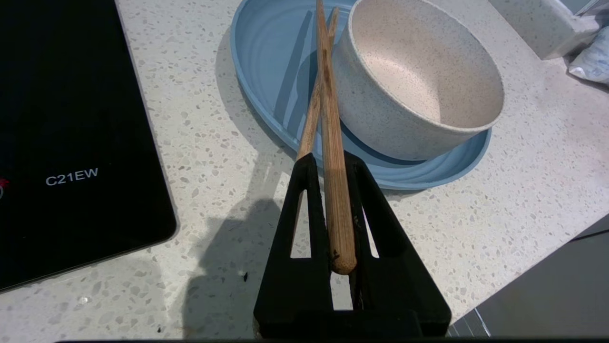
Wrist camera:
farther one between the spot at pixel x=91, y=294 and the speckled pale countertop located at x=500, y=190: The speckled pale countertop located at x=500, y=190
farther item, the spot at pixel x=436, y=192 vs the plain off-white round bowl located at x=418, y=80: The plain off-white round bowl located at x=418, y=80
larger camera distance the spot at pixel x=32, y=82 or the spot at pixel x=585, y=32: The spot at pixel x=585, y=32
